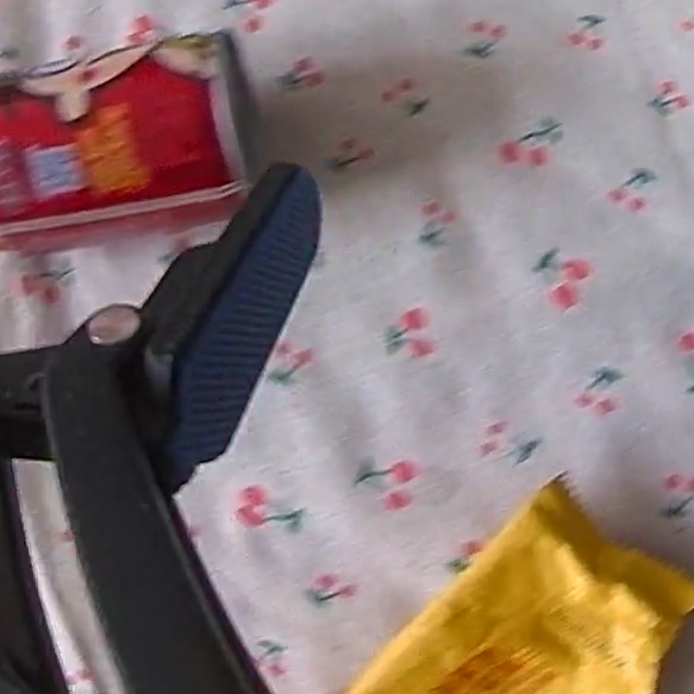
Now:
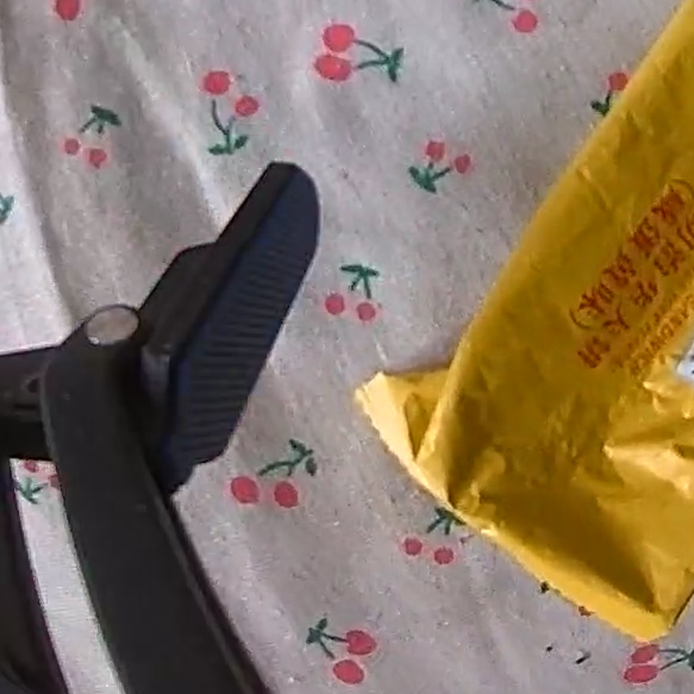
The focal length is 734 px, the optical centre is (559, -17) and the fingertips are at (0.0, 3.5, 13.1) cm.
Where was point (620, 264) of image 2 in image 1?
[445, 685]
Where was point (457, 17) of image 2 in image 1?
[344, 492]
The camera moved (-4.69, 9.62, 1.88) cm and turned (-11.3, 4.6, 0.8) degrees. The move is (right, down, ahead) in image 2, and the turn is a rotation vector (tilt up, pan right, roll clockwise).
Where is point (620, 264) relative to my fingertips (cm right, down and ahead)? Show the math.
In image 1: (445, 685)
Lens distortion: too large to triangulate
Depth ≈ 12.5 cm
Right of the camera ≈ 1.1 cm
Down from the camera ≈ 5.1 cm
From the fingertips = (right, down, depth) - fingertips = (1.1, 5.1, 12.5) - (0.0, 3.5, 13.1) = (1.1, 1.6, -0.6) cm
Between the fingers? maybe
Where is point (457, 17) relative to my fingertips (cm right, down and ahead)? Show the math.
In image 1: (344, 492)
Lens distortion: too large to triangulate
Depth ≈ 15.3 cm
Right of the camera = (x - centre x) · depth / focal length = (457 - 559) · 15.3 / 734 = -2.1 cm
Down from the camera = (y - centre y) · depth / focal length = (17 - (-17)) · 15.3 / 734 = 0.7 cm
From the fingertips = (right, down, depth) - fingertips = (-2.1, 0.7, 15.3) - (0.0, 3.5, 13.1) = (-2.1, -2.8, 2.2) cm
Between the fingers? no
